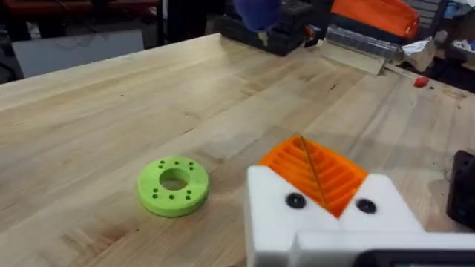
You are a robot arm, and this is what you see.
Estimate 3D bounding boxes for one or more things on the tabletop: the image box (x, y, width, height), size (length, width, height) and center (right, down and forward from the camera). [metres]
green plastic ring: [137, 156, 72, 61]; [0.086, 0.081, 0.020]; [-0.080, 0.069, 0.342] m

